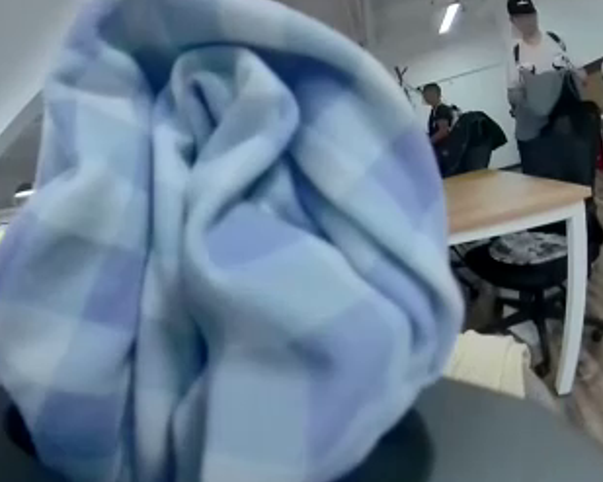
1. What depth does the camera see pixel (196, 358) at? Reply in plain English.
The z-distance from the camera to pixel (196, 358) is 0.07 m.
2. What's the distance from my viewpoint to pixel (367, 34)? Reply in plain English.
Pixel (367, 34) sits 4.77 m from the camera.
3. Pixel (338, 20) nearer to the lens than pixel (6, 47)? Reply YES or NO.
NO
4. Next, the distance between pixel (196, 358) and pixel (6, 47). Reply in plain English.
The distance separating pixel (196, 358) and pixel (6, 47) is roughly 3.02 m.
